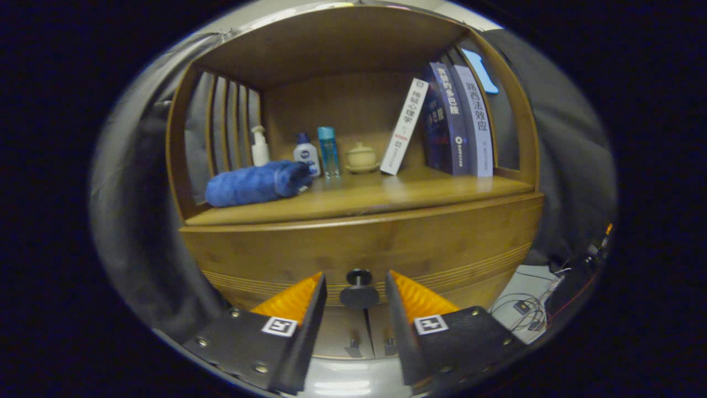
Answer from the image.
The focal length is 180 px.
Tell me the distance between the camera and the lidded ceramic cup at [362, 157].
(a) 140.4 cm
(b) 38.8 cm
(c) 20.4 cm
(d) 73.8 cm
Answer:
b
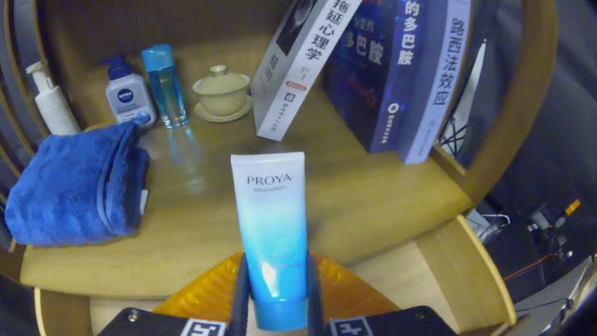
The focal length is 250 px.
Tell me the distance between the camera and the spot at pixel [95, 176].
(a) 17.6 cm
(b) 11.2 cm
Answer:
a
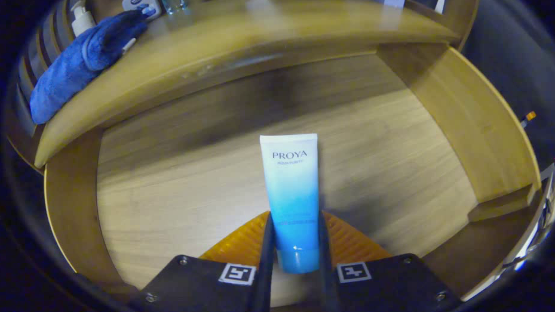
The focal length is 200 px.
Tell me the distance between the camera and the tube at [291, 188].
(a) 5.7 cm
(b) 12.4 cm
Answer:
b
